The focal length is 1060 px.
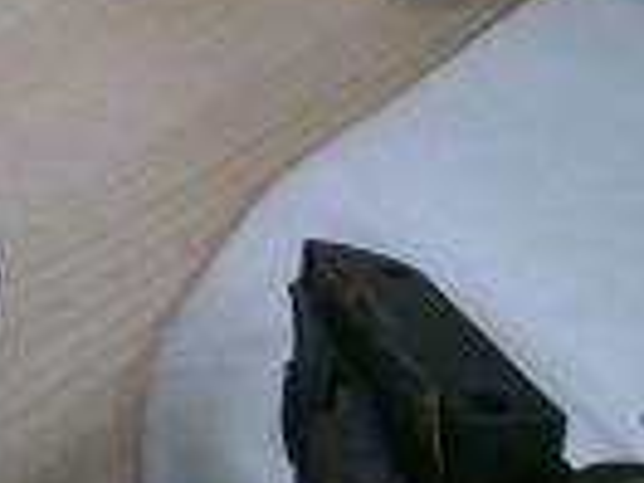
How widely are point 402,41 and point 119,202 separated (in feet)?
0.196

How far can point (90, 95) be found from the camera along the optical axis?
0.153 metres

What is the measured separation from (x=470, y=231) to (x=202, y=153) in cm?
4.0

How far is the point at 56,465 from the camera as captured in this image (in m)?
0.123

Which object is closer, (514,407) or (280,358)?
(514,407)

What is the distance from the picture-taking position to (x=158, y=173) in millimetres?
150

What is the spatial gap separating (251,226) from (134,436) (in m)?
0.034

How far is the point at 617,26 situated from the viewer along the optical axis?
0.621ft

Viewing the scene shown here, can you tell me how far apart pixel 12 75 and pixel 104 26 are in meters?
0.018

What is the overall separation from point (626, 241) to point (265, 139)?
0.180 feet

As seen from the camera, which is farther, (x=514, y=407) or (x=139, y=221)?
(x=139, y=221)

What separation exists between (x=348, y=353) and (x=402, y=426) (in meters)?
0.011

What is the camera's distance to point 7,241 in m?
0.136

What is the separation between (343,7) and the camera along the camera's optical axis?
0.592 feet

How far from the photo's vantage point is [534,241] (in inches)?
6.47

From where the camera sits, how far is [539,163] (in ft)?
0.565

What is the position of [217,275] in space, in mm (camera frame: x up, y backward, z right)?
(-5, -141, -14)

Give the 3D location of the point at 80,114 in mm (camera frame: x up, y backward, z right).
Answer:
(18, -151, -35)

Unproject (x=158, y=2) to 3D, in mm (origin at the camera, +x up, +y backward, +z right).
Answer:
(38, -167, -26)

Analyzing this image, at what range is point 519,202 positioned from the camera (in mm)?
167
